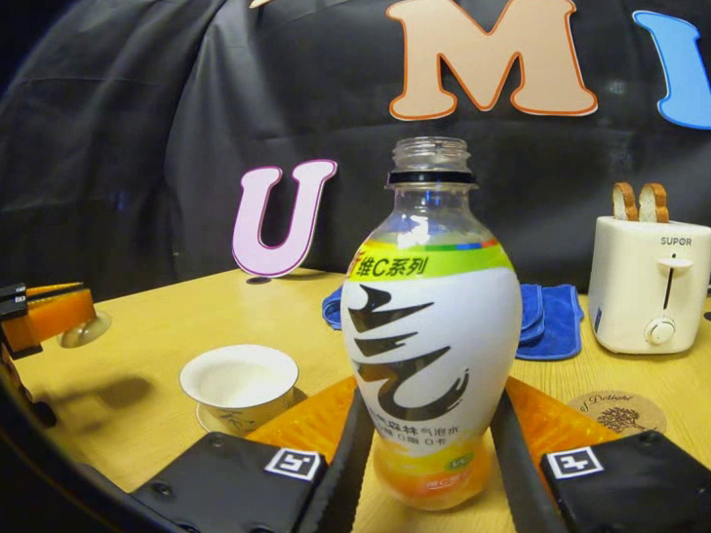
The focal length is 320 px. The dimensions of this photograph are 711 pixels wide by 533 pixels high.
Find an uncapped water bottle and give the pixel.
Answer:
(432, 350)

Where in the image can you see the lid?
[87, 328]

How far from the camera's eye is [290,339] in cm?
39.7

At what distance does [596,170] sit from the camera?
0.390 m

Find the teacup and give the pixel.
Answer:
(240, 377)

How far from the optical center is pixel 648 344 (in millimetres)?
219

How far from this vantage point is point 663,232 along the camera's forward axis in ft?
0.637

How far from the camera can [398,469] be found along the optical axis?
0.379 feet

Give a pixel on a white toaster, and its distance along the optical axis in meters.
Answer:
[651, 286], 0.213 meters

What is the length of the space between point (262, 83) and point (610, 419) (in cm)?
98.2

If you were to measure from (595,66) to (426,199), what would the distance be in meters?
0.583

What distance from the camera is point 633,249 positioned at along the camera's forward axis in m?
0.227

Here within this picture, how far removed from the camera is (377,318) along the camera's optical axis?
87 mm

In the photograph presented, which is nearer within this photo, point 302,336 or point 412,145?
point 412,145

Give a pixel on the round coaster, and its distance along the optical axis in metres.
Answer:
(616,413), 0.168 metres

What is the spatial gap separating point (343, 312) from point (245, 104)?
0.868 meters

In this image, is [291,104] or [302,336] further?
[291,104]

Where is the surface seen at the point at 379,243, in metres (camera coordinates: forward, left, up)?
(0.092, -0.007, 0.008)

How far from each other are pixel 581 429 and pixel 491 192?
0.510 m

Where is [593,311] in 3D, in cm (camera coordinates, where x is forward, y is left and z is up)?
(33.7, -32.1, -8.1)

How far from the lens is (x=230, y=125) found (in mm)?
753

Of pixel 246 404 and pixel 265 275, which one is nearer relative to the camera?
pixel 246 404
